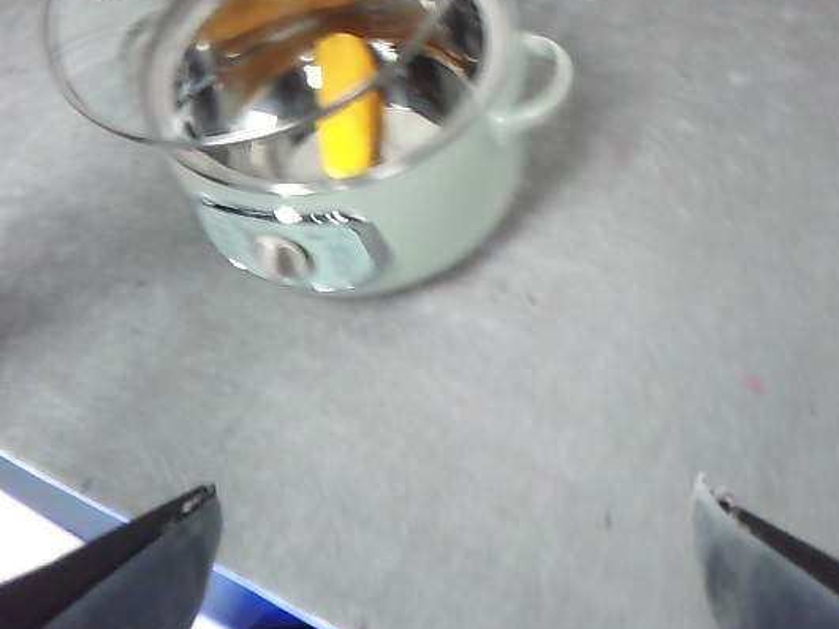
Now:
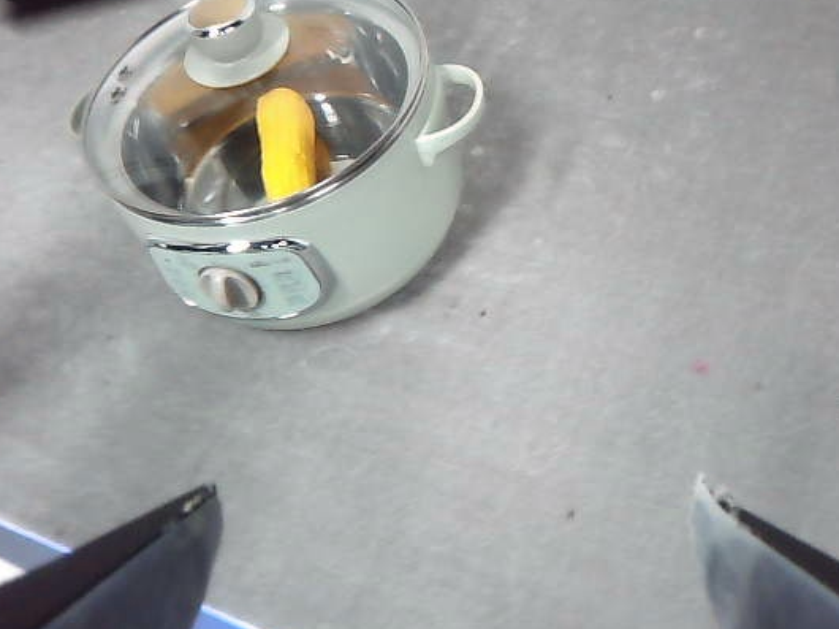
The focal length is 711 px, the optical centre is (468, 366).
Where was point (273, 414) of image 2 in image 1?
[309, 384]
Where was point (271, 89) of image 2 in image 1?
[335, 31]
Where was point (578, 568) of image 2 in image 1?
[612, 579]
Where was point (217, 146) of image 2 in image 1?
[267, 85]
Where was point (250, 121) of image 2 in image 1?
[308, 63]
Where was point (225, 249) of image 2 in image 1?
[279, 217]
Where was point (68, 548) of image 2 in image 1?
[95, 502]
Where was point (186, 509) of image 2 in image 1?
on the gripper
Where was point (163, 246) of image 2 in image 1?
[211, 204]
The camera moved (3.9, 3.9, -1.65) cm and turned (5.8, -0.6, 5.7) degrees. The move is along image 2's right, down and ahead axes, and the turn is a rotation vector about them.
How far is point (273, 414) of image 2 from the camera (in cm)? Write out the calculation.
Same point in image 1: (309, 384)
Lens distortion: small
Corrected for the turn = (309, 384) rotated by (-5.8, 0.6, -5.7) degrees = (322, 472)
Shift in y = 472 - 414 = 58 px
Pixels from centre = 472 - 366 = 106 px
Depth = (focal length * move down - pixels from centre * move ahead) / shift = (711 * 3.9 - 106 * (-1.65)) / 58 = (2772.9 - (-174.9)) / 58 = 2947.8 / 58 = 50.8 cm
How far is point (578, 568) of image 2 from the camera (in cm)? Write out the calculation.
Same point in image 1: (612, 579)
Lens distortion: small
Corrected for the turn = (612, 579) rotated by (-5.8, 0.6, -5.7) degrees = (650, 644)
Shift in y = 644 - 568 = 76 px
Pixels from centre = 644 - 366 = 278 px
Depth = (focal length * move down - pixels from centre * move ahead) / shift = (711 * 3.9 - 278 * (-1.65)) / 76 = (2772.9 - (-458.7)) / 76 = 3231.6 / 76 = 42.5 cm
